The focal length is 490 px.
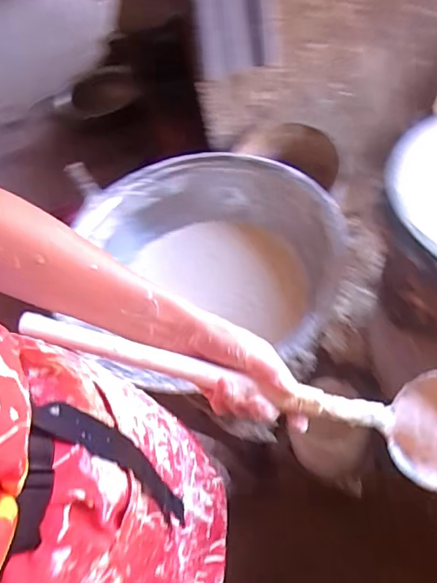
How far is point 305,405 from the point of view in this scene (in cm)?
41.5

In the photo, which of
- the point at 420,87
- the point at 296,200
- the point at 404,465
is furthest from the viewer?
the point at 420,87

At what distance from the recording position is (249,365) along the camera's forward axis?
42.3 cm

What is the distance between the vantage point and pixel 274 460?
45.05 inches

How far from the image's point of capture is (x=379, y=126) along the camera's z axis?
1.60 metres

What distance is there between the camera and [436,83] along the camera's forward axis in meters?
1.62

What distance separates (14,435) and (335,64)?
1455 millimetres

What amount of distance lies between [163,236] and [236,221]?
0.574 ft

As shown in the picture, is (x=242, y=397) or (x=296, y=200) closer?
(x=242, y=397)

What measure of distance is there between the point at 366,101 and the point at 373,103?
0.02 metres

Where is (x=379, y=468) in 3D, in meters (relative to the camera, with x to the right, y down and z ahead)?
(0.351, 0.385, 1.057)

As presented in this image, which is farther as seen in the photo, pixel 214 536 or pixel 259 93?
pixel 259 93

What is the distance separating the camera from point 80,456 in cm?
41.5

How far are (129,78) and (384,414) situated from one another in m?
2.51

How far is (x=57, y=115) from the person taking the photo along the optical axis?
2426 mm

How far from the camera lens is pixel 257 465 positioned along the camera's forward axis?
1.16 m

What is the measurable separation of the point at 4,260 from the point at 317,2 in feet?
4.13

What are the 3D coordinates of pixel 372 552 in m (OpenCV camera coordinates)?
(0.378, 0.639, 1.191)

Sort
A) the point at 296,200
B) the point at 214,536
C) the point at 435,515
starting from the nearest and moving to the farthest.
1. the point at 214,536
2. the point at 296,200
3. the point at 435,515

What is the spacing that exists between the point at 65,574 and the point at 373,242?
1.46 m

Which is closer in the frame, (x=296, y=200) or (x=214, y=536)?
(x=214, y=536)

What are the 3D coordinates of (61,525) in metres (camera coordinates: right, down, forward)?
(-0.119, 0.179, 0.386)

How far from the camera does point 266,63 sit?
1312 mm
